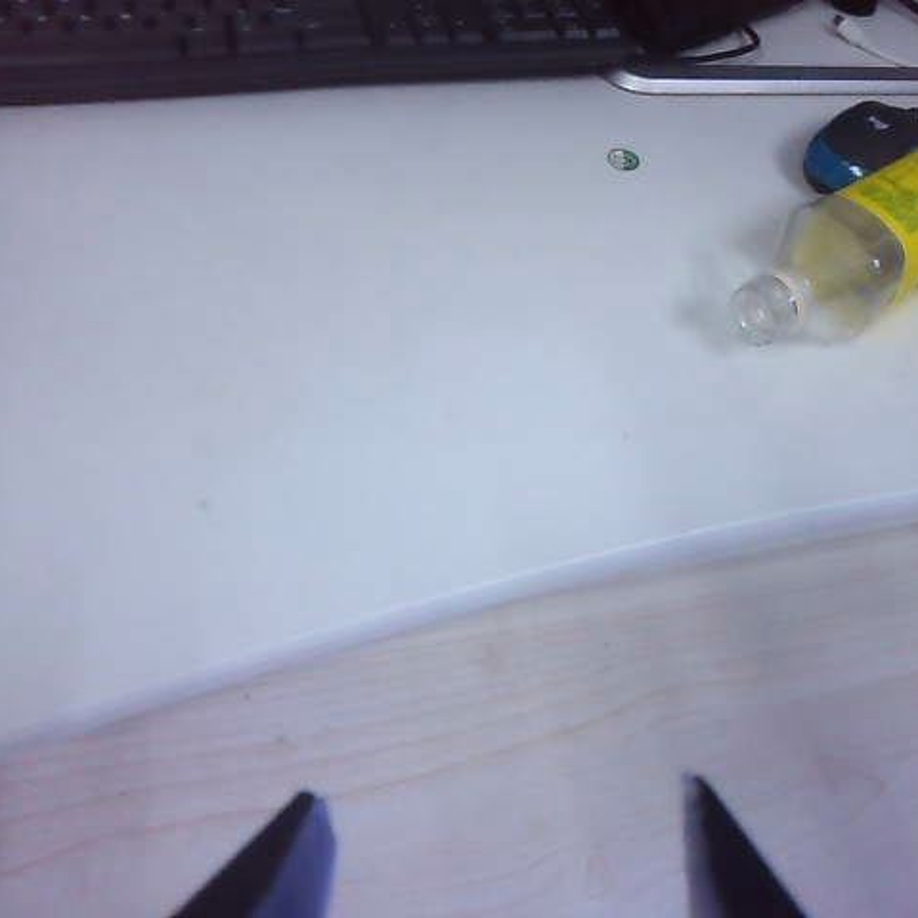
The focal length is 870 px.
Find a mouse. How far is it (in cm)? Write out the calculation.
Position in the image: (865, 134)
Opposite edges: (803, 171), (917, 109)
Span in the image = sqrt((917 - 803)^2 + (171 - 109)^2) = 130 px
Real span ≈ 7.5 cm
Distance = focal length * real span / span in the image = 870 * 7.5 / 130 = 50.2 cm
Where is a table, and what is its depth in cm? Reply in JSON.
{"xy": [347, 383], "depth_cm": 36.5}
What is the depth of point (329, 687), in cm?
34.5
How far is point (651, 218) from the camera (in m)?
0.461
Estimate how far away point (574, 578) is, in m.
0.335
